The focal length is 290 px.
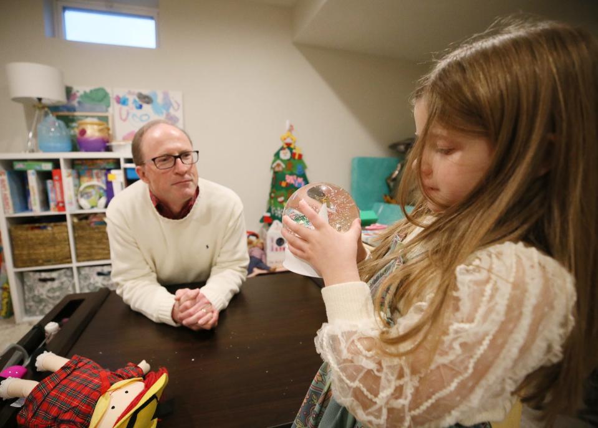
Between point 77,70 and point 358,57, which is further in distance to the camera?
point 358,57

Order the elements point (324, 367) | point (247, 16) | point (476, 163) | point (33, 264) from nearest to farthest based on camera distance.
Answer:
point (476, 163), point (324, 367), point (33, 264), point (247, 16)

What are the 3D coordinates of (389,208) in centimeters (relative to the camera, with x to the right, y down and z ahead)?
(92, -6, 294)

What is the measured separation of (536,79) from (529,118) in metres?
0.05

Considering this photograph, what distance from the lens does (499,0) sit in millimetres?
2035

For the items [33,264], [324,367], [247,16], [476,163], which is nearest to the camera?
[476,163]

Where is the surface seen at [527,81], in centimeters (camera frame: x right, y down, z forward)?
(31, -18, 40)

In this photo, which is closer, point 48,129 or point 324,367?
point 324,367

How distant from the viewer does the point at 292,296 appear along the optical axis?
1.19 metres

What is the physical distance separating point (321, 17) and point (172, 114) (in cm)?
156

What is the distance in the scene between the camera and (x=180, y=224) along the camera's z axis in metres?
1.37

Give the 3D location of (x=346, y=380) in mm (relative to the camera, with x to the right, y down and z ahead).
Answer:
(71, 249, 432)

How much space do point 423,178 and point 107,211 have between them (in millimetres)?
1380

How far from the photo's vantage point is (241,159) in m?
2.98

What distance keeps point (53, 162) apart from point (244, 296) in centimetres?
210

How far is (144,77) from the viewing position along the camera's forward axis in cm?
261

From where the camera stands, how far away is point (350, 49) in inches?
121

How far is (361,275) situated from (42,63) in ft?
10.2

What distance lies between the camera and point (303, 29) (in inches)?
104

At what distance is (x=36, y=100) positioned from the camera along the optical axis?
2.20 meters

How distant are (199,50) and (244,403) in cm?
294

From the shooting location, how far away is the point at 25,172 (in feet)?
7.55

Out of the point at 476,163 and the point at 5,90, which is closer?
the point at 476,163
